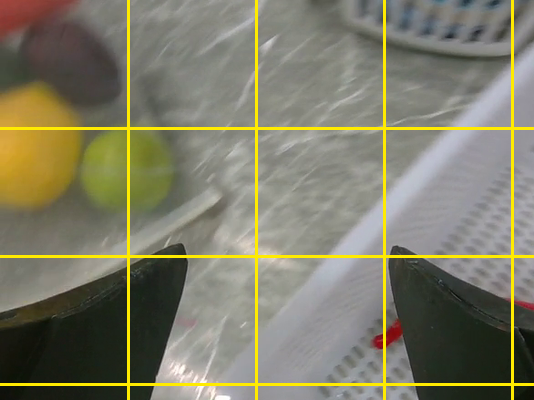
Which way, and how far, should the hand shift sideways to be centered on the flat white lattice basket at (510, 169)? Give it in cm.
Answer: right by 19 cm
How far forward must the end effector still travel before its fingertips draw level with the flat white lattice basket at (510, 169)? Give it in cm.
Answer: 15 cm
